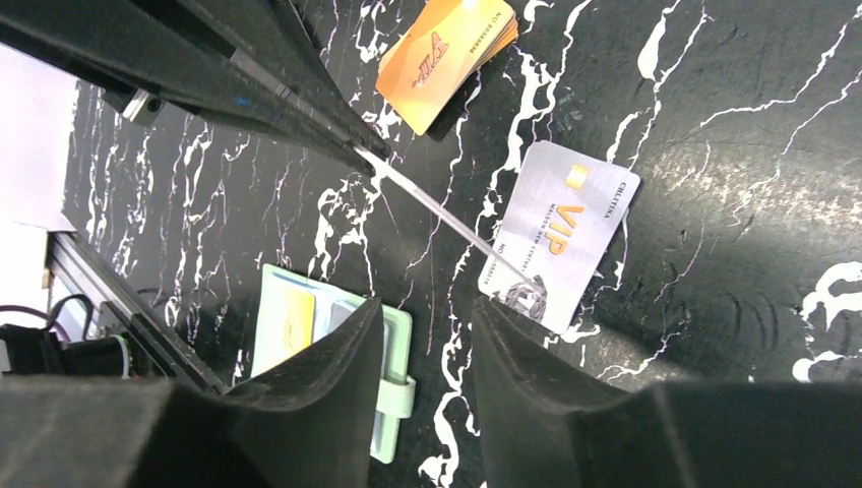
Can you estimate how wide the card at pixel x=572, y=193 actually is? Around 5.5 centimetres
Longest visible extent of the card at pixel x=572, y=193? Around 8.6 centimetres
